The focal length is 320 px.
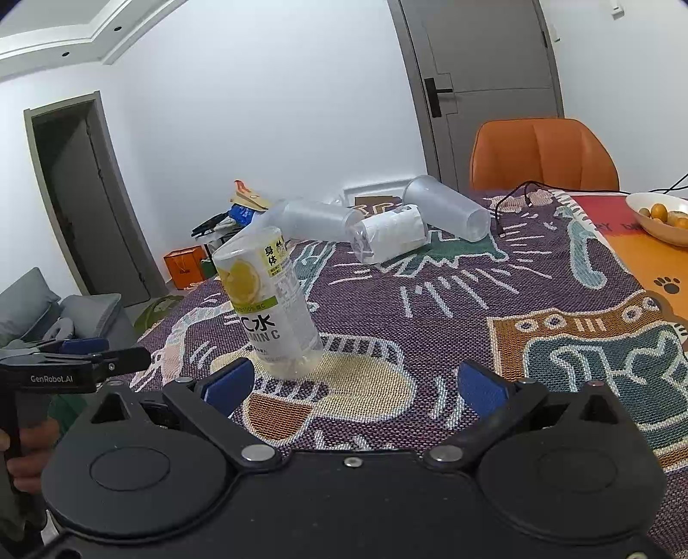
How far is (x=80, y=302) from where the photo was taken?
4.132 ft

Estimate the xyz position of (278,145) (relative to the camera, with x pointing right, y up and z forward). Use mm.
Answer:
(-465, 868, 1823)

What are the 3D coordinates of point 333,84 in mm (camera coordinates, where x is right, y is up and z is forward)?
(-115, 1138, 1566)

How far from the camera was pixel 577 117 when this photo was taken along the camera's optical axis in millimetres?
1141

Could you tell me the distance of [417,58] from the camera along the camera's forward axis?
137.2 centimetres

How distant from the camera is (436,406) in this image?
21.6 centimetres

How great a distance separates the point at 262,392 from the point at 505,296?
25.4 centimetres

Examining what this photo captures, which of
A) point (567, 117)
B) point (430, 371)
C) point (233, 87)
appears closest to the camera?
point (430, 371)

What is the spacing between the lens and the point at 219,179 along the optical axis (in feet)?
6.592

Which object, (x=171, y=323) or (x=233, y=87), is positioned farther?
(x=233, y=87)

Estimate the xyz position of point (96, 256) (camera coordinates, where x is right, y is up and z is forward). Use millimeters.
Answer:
(-2380, 266, 2271)

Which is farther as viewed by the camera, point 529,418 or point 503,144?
point 503,144

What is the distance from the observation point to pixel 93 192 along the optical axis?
6.571 ft

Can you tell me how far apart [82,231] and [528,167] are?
3.290 m

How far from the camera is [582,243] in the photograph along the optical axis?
32.4cm

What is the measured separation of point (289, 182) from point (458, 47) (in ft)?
4.292

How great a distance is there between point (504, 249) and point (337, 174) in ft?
5.297

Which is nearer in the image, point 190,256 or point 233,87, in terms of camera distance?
point 233,87

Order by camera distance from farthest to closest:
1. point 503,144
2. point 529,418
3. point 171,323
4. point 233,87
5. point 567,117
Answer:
point 233,87 → point 567,117 → point 503,144 → point 171,323 → point 529,418

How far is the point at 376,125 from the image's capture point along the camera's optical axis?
1642 mm

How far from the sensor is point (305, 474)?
0.051 m

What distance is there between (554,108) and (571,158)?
975 millimetres

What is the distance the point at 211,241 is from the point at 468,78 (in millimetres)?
1952
